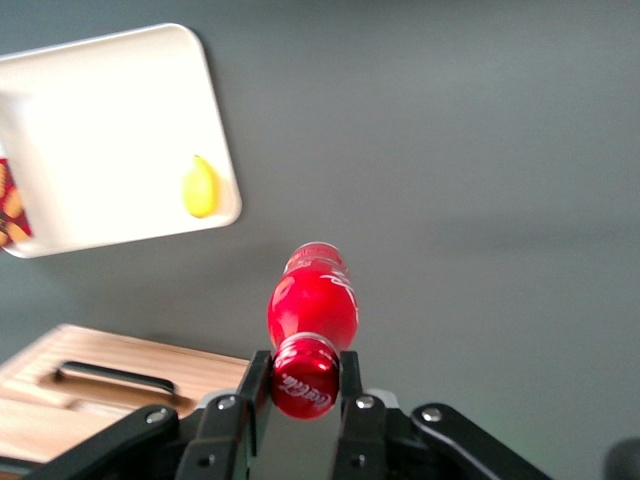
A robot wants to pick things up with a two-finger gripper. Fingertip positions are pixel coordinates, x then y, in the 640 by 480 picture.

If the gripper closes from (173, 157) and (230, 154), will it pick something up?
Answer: No

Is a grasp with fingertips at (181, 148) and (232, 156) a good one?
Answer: No

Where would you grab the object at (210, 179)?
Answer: [[172, 181], [237, 188]]

